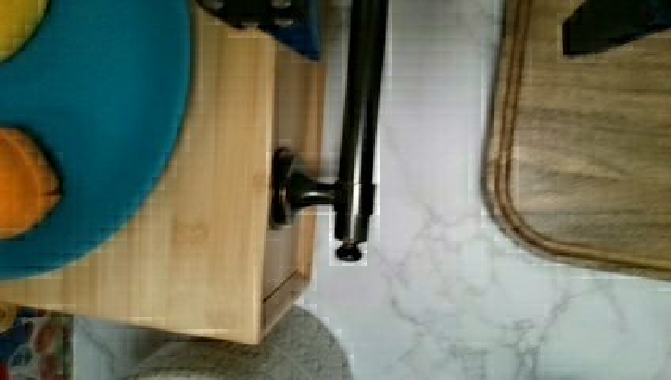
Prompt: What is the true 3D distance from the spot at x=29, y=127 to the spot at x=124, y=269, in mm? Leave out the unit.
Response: 95

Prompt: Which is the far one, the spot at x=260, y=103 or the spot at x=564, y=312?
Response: spot at x=564, y=312

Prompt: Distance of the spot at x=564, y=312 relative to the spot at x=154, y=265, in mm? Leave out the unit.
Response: 283

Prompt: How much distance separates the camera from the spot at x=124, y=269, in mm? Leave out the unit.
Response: 269

